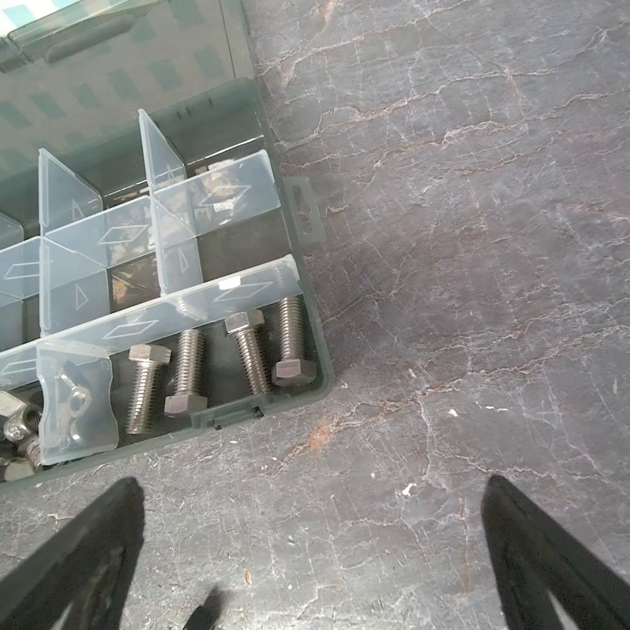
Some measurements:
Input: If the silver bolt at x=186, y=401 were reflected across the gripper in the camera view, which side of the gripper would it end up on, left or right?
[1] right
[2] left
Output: [1] right
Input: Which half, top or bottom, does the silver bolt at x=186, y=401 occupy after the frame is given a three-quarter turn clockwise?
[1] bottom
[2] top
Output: [1] bottom
